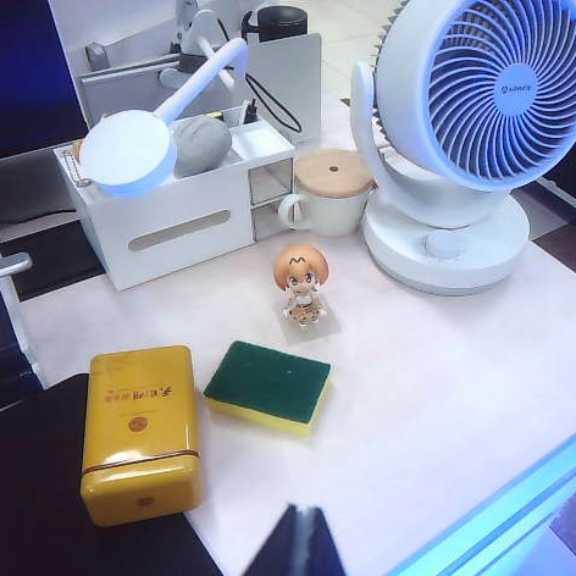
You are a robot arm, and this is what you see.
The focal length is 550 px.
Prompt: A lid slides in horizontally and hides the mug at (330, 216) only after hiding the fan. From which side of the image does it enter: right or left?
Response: right

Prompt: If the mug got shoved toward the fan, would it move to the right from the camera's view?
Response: yes

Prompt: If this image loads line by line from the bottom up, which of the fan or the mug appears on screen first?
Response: the mug

